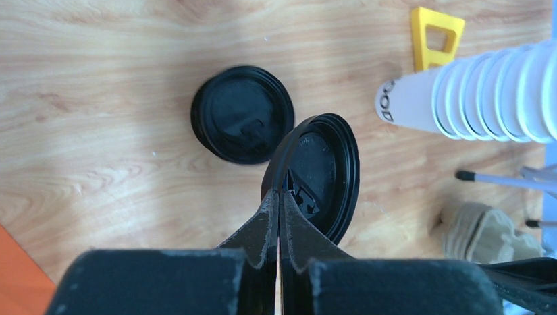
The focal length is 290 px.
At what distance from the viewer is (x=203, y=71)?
1.060ft

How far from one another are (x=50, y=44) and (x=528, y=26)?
0.729m

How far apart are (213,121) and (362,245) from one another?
0.314 meters

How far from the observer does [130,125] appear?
0.303 meters

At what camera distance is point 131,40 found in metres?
0.293

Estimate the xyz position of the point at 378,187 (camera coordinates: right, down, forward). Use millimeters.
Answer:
(152, 45, 443)

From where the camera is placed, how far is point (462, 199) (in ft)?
1.723

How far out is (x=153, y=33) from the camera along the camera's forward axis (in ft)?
0.980

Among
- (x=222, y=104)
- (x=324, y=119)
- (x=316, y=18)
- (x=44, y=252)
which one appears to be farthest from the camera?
(x=316, y=18)

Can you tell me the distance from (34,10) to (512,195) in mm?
794

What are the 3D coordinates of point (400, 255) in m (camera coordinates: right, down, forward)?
(0.204, 0.165, 0.483)

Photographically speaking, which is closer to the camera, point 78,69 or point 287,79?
point 78,69

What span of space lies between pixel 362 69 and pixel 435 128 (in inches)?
5.07

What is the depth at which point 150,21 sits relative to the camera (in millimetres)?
297

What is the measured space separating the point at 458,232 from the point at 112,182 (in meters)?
0.480

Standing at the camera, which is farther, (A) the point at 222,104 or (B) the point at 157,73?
(B) the point at 157,73

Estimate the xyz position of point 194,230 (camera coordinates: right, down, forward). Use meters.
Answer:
(-0.099, 0.086, 0.344)

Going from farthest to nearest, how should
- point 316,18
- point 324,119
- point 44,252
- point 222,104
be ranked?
point 316,18 > point 44,252 > point 222,104 > point 324,119

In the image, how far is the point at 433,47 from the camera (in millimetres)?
444

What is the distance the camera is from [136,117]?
11.97 inches

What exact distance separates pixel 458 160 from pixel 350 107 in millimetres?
252

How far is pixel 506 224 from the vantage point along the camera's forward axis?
456 millimetres

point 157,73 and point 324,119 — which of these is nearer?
point 324,119
